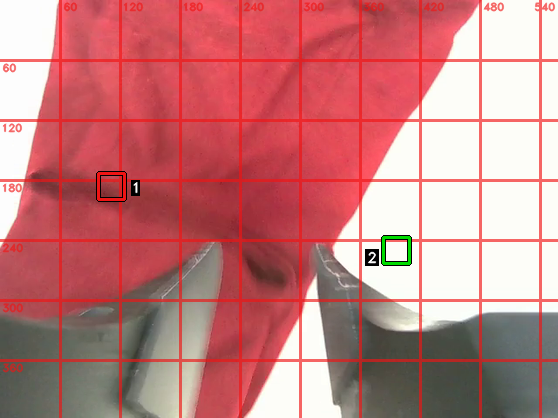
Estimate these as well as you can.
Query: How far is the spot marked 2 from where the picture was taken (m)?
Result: 0.253 m
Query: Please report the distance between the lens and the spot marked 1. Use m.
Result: 0.235 m
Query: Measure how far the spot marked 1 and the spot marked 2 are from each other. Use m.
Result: 0.209 m
